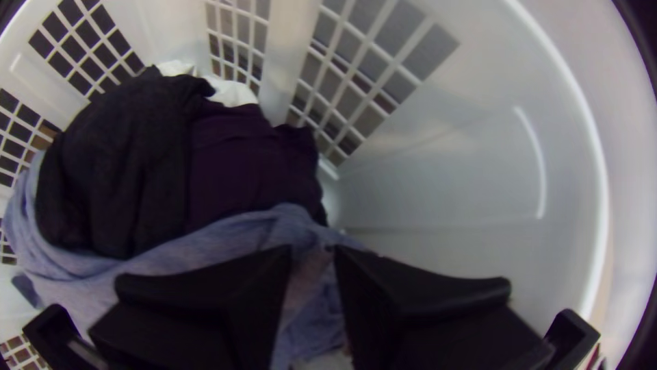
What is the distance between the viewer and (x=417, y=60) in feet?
0.33

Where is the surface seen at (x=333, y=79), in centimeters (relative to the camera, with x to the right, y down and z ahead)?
(1.6, -7.8, 15.4)

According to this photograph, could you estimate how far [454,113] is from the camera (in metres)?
0.11

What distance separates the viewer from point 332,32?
0.12 meters

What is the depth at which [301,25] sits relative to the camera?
0.13 m

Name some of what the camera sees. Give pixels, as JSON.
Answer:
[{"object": "dark purple cloth", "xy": [226, 164]}]

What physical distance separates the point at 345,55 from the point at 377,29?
0.03 metres

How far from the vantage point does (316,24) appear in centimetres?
12.3

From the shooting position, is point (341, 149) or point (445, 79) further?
point (341, 149)

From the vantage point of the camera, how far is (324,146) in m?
0.22

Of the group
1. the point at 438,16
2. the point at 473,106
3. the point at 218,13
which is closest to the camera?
the point at 438,16

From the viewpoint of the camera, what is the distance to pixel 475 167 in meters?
0.11

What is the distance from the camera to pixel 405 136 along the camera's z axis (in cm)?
14.3

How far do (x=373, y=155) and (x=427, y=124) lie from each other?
59mm

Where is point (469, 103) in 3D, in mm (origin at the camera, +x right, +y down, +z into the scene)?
(82, -45, 97)

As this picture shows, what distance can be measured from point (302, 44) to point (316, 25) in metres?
0.02

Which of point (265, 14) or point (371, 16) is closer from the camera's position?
point (371, 16)
